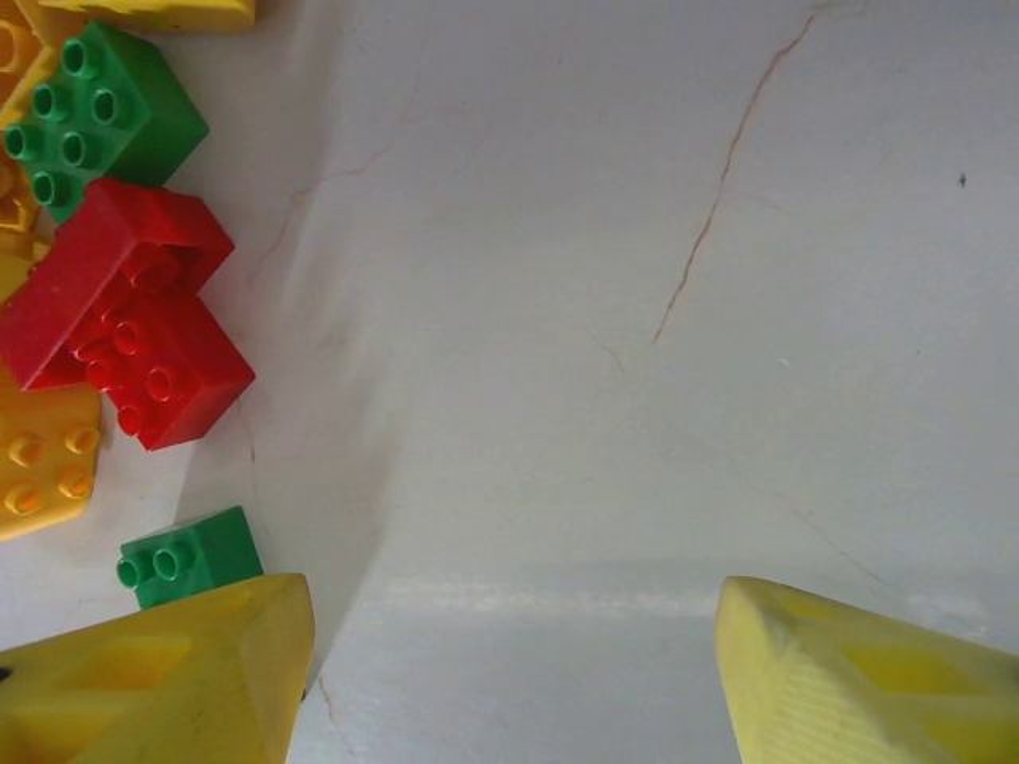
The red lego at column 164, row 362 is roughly 3.5 cm across.
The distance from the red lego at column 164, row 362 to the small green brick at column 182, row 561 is 5.5 cm.
